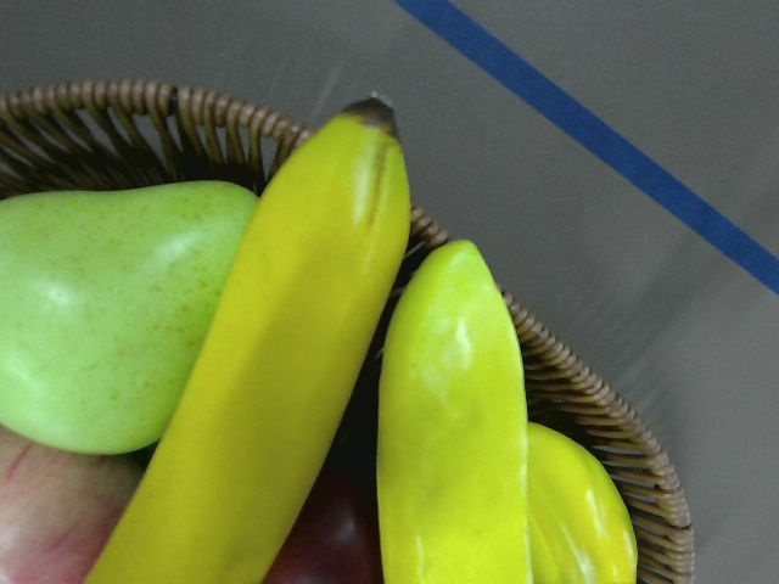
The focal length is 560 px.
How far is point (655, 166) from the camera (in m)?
0.195
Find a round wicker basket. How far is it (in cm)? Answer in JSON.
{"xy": [128, 133], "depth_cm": 15.5}
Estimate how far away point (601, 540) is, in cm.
18.0
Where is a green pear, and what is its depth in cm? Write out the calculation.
Position in the image: (115, 274)
Edge pixels: (128, 190), (128, 450)
Size in the image = 450 - 190 = 260 px
True size ≈ 6.9 cm
Depth = focal length * true size / size in the image = 560 * 6.9 / 260 = 14.9 cm
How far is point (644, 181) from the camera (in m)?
0.197
